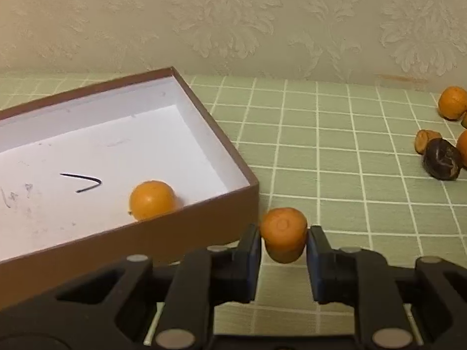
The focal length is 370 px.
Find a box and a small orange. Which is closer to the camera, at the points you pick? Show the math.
Box: at (97, 246), depth ≈ 18.6 cm
Small orange: at (283, 234), depth ≈ 14.1 cm
Compare the depths: 14.1 < 18.6
Closer: small orange
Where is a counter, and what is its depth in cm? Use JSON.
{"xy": [344, 157], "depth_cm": 33.1}
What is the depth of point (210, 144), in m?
0.30
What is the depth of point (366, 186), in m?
0.30
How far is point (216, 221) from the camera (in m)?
0.23
